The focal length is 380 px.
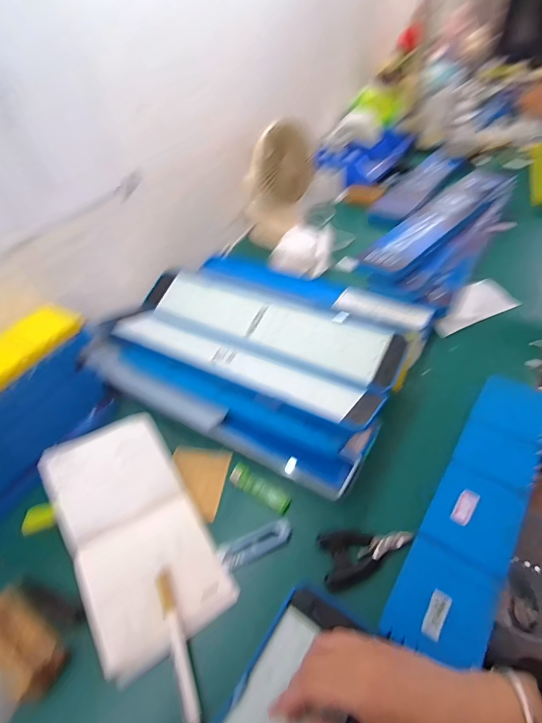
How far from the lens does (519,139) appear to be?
118.5 centimetres

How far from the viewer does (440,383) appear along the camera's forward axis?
1.765 feet

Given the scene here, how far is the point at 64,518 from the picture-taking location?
400mm

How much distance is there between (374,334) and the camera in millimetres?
526

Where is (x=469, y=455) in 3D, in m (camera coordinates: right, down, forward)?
(0.234, 0.111, 0.444)

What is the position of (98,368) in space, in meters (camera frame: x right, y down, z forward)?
(-0.254, 0.011, 0.554)

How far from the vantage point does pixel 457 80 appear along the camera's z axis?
1405 millimetres

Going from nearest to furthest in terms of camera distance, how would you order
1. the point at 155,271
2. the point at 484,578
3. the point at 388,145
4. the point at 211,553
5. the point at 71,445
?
the point at 484,578, the point at 211,553, the point at 71,445, the point at 155,271, the point at 388,145

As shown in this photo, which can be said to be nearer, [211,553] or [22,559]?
[211,553]

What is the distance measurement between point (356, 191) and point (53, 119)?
0.704 meters

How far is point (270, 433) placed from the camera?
44.6cm

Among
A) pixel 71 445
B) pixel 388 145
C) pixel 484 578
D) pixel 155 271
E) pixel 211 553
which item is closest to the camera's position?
pixel 484 578

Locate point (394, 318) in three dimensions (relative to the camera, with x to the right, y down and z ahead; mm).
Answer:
(199, -70, 605)

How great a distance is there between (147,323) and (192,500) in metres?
0.310

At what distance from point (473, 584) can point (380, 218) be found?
76.8cm

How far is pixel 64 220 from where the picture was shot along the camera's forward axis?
51.6 cm

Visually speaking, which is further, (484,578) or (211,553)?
(211,553)

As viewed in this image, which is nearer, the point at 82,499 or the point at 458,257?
the point at 82,499

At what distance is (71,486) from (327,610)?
0.977 feet

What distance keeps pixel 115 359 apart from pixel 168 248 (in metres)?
0.230

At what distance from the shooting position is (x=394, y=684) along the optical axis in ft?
0.889

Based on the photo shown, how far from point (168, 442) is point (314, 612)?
0.828 feet

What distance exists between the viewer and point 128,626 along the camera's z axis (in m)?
0.346
